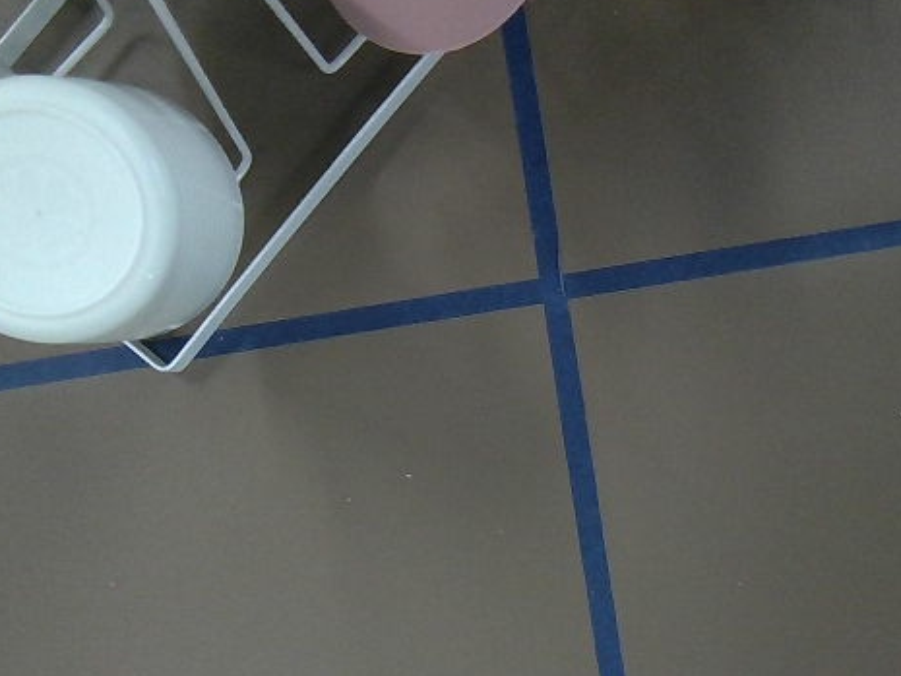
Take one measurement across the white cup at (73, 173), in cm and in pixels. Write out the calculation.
Real size ~ 5.6 cm
Opposite edges: (73, 78), (73, 341)
Size in pixels = 341 - 78 = 263 px
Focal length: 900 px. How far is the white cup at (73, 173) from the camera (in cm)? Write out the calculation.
Depth = focal length * real size / size in pixels = 900 * 5.6 / 263 = 19.2 cm
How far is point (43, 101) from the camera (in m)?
0.187
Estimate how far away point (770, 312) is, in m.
0.347
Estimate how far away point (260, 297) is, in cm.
35.4
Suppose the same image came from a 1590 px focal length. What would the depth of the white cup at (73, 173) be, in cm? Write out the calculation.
Depth = focal length * real size / size in pixels = 1590 * 5.6 / 263 = 33.9 cm
